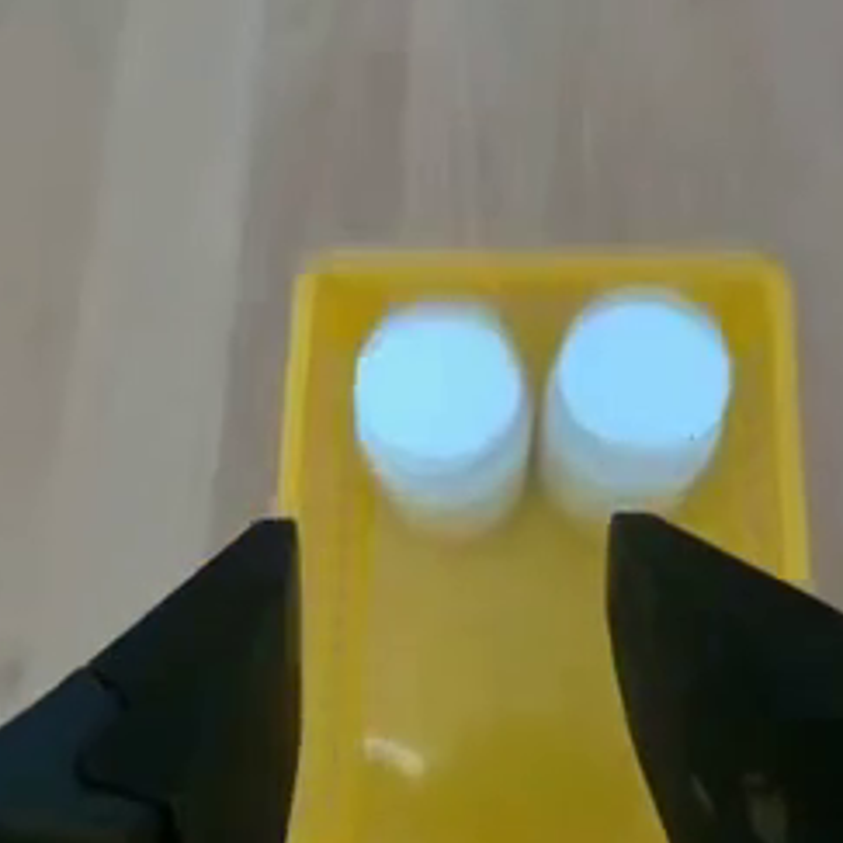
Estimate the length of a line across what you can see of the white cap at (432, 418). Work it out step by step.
True size ≈ 3.6 cm
Endpoints: (355, 418), (529, 418)
Apparent size = 529 - 355 = 174 px
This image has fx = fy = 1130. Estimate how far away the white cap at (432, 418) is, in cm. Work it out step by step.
Distance from the camera = focal length · true size / apparent size = 1130 · 3.6 / 174 = 23.4 cm
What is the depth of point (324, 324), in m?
0.269
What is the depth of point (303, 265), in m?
0.333
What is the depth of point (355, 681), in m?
0.291
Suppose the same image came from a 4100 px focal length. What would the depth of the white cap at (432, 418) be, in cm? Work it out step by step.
Distance from the camera = focal length · true size / apparent size = 4100 · 3.6 / 174 = 84.8 cm
